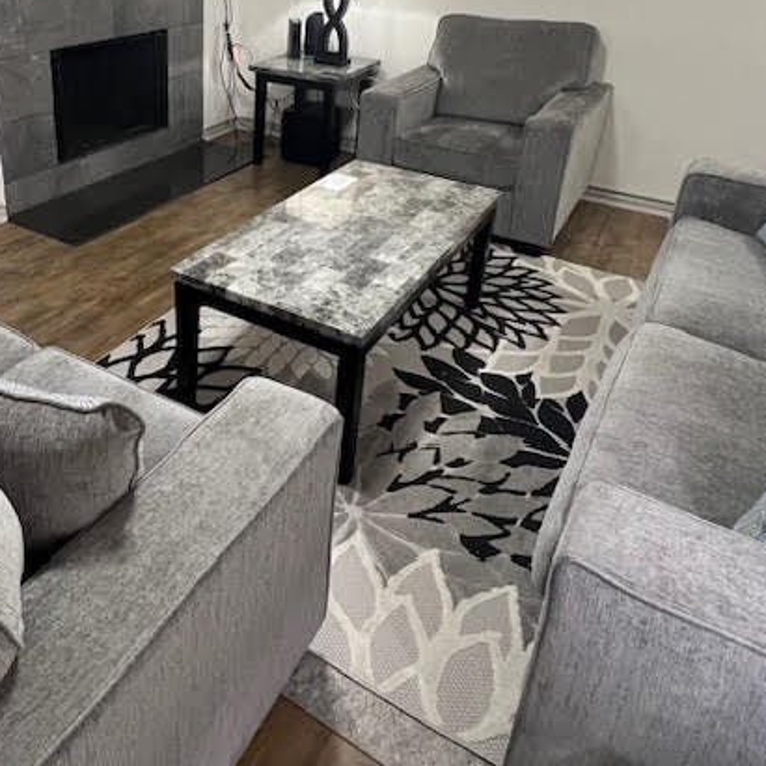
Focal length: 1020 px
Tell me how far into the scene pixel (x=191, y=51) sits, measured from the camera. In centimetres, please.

489.0 cm

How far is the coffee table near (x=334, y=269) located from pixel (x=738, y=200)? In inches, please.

52.3 in

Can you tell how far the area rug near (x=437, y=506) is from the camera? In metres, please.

2.696 m

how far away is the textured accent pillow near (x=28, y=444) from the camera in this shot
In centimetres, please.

157.8 cm

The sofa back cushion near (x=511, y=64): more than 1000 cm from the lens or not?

no

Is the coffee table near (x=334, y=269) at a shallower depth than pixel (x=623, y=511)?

no

